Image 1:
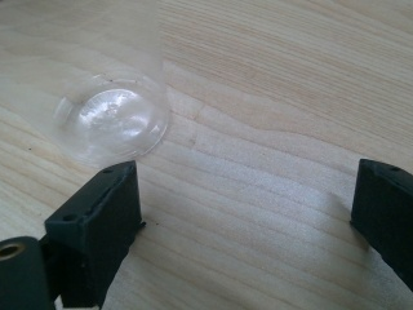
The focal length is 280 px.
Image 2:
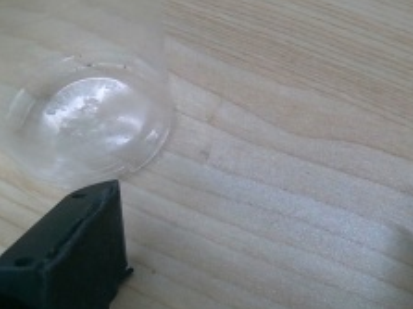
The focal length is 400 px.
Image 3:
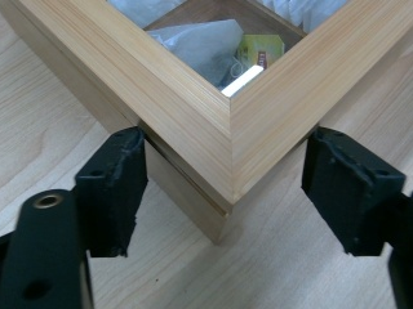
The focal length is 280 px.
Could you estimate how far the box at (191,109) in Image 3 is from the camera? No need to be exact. 0.10 metres
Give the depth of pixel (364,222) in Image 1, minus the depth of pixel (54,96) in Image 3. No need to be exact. -0.11 metres
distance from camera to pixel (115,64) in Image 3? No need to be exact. 0.11 metres
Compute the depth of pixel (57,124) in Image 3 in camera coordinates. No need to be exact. 0.19 metres
